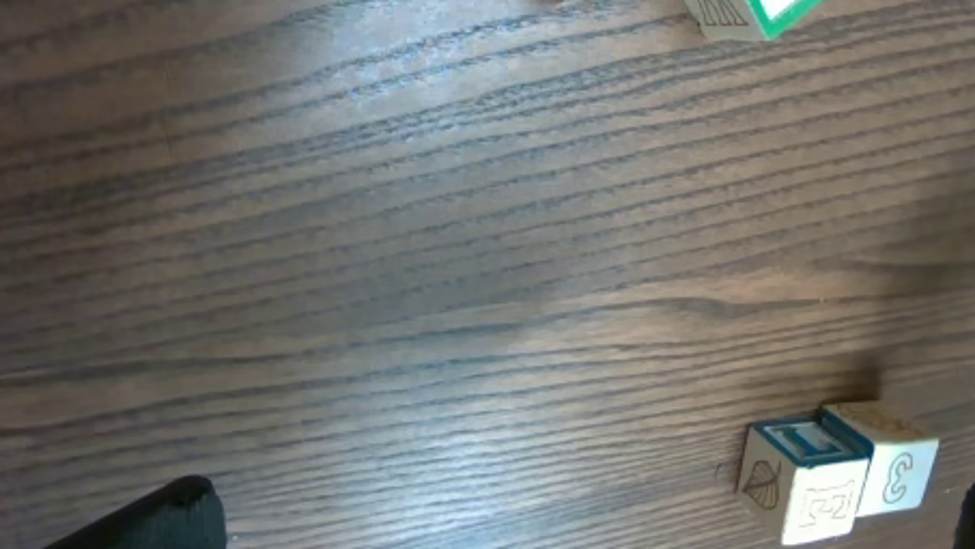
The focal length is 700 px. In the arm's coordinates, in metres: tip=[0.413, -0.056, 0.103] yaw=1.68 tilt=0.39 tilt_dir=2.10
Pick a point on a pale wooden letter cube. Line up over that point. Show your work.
Pale wooden letter cube: pixel (803, 470)
Where the gripper would land: (435, 280)
Error right in the image ≈ 0.111 m
Error up in the image ≈ -0.068 m
Image right, in the arm's axes = (cos(yaw), sin(yaw)) = (cos(1.68), sin(1.68)) = (-0.109, 0.994)
Image up, in the arm's axes = (-sin(yaw), cos(yaw)) = (-0.994, -0.109)
Move = error right · image right + error up · image up = 0.111 · (-0.109, 0.994) + (-0.068) · (-0.994, -0.109) = (0.055, 0.118) m
Goal = tip + move = (0.413, -0.056) + (0.055, 0.118) = (0.468, 0.062) m
Length of the move = √(0.055² + 0.118²) = 0.130 m
Already lined up (within 0.02 m)? 0.130 ≥ 0.02, so no
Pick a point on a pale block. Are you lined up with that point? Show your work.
Pale block: pixel (905, 451)
Where the gripper would land: (435, 280)
Error right in the image ≈ 0.154 m
Error up in the image ≈ -0.070 m
Image right, in the arm's axes = (cos(yaw), sin(yaw)) = (cos(1.68), sin(1.68)) = (-0.109, 0.994)
Image up, in the arm's axes = (-sin(yaw), cos(yaw)) = (-0.994, -0.109)
Move = error right · image right + error up · image up = 0.154 · (-0.109, 0.994) + (-0.070) · (-0.994, -0.109) = (0.053, 0.161) m
Goal = tip + move = (0.413, -0.056) + (0.053, 0.161) = (0.466, 0.105) m
Length of the move = √(0.053² + 0.161²) = 0.169 m
Lined up (within 0.02 m)? 0.169 ≥ 0.02, so no
